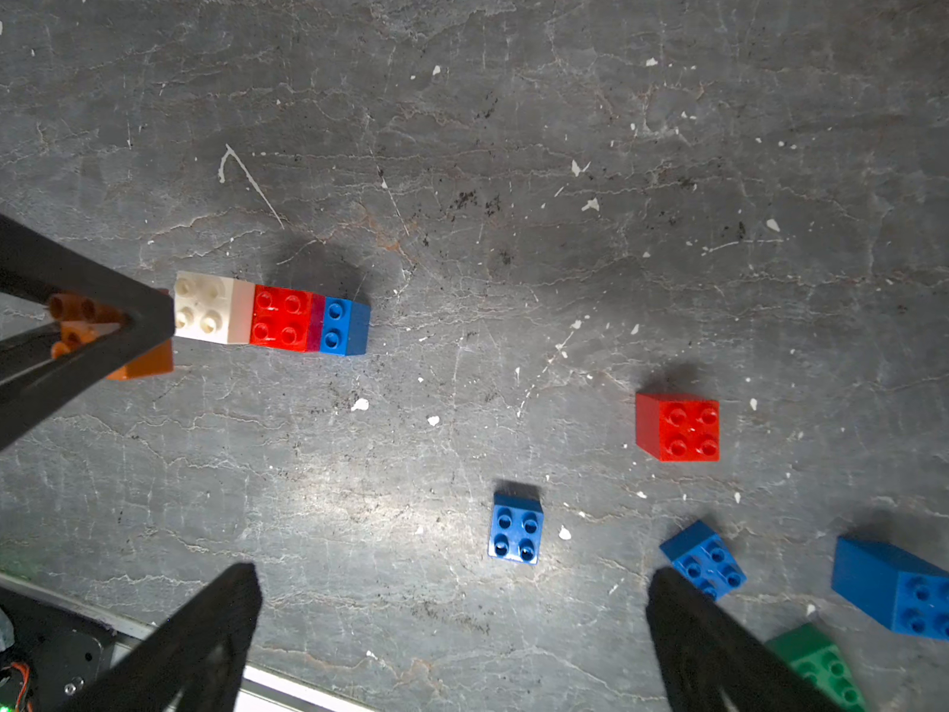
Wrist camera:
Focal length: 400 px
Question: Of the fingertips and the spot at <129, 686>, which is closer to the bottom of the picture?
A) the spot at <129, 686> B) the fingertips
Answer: A

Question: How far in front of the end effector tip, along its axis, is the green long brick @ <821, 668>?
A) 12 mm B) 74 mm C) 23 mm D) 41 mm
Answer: B

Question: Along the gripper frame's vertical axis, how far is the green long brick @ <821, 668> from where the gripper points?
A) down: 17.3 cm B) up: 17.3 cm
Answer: A

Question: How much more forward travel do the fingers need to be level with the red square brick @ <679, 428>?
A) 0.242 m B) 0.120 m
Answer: B

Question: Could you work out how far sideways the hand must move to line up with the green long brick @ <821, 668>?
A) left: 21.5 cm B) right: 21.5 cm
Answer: B

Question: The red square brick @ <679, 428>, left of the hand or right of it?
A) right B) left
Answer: A

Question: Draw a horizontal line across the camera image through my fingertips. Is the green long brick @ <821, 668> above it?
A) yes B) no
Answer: B

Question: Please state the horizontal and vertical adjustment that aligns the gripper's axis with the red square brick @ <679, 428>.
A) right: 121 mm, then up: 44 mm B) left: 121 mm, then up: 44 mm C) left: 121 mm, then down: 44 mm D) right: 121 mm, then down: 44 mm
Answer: D

